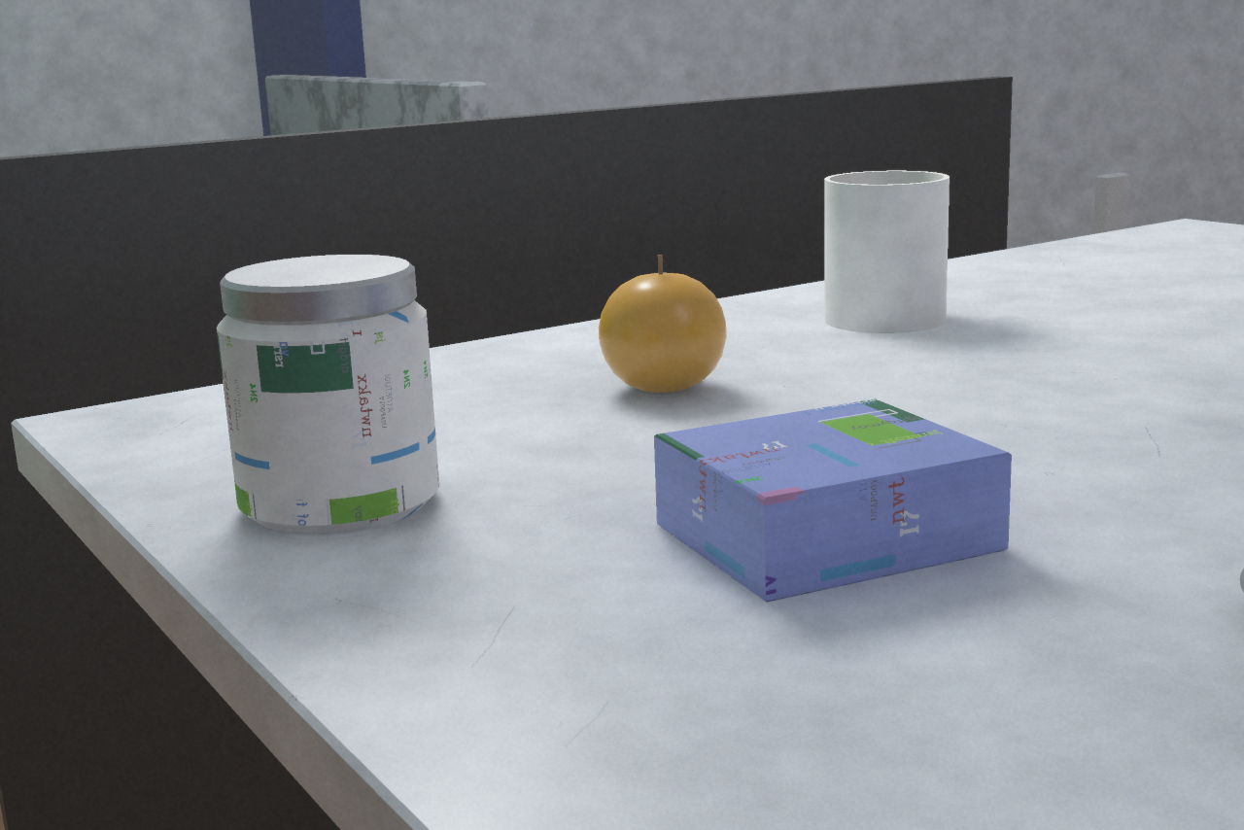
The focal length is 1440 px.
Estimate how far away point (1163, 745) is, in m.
0.38
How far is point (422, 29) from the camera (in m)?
3.68
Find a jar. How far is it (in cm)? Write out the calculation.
Pixel: (328, 393)
Edges: (315, 255), (340, 532)
Size in pixels = √((340 − 315)² + (532 − 255)²) = 278 px
True size ≈ 11.5 cm
Depth = focal length × true size / size in pixels = 1440 × 11.5 / 278 = 59.6 cm
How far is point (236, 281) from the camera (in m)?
0.56
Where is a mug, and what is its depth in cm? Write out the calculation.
Pixel: (885, 251)
Edges: (824, 252), (947, 252)
Size in pixels = 947 − 824 = 123 px
True size ≈ 7.4 cm
Depth = focal length × true size / size in pixels = 1440 × 7.4 / 123 = 86.6 cm
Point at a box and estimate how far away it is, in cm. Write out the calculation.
Pixel: (831, 496)
Edges: (659, 526), (1010, 469)
Size in pixels = √((1010 − 659)² + (526 − 469)²) = 356 px
True size ≈ 13.2 cm
Depth = focal length × true size / size in pixels = 1440 × 13.2 / 356 = 53.4 cm
